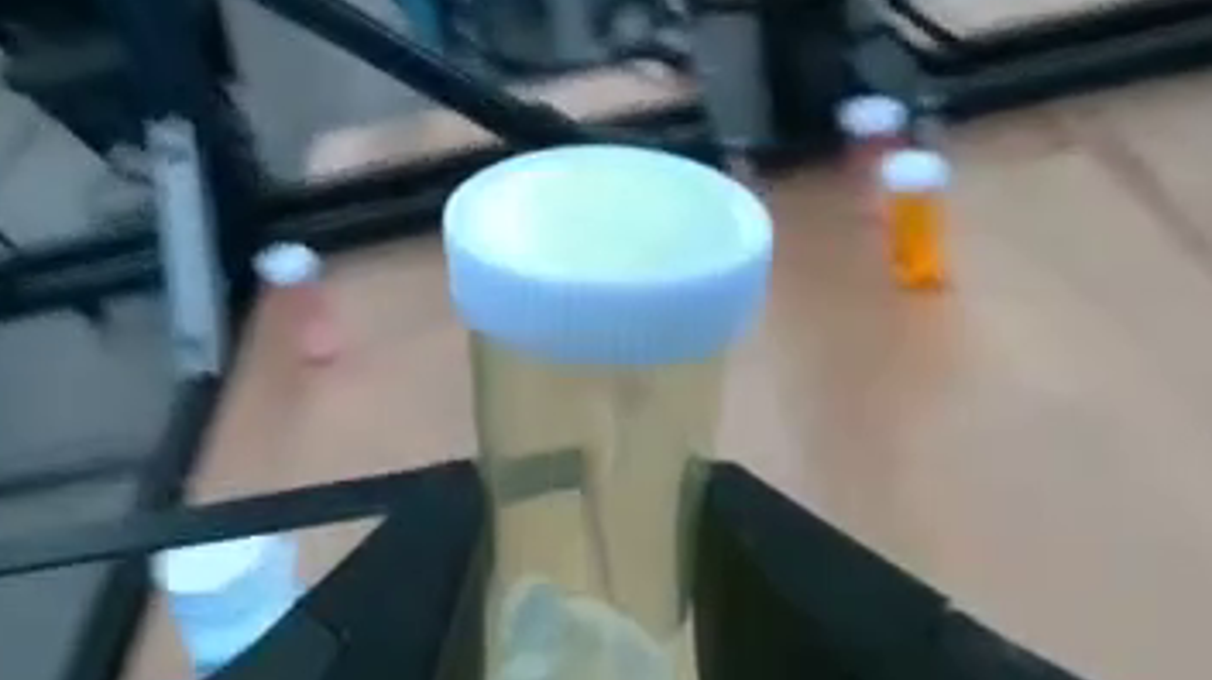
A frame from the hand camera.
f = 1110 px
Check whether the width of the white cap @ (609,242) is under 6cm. yes
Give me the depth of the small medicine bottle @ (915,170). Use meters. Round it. 0.49m
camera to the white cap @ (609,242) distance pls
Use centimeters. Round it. 9cm
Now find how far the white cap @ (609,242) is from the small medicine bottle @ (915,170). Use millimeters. 451mm
